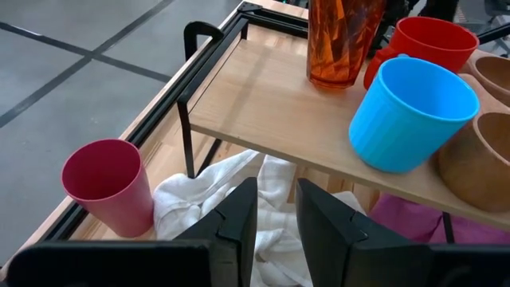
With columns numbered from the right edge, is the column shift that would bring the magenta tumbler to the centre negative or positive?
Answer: Negative.
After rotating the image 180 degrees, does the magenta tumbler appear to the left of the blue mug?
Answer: No.
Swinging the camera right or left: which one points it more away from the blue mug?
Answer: Left.
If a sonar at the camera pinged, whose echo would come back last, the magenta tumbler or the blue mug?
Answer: The magenta tumbler.
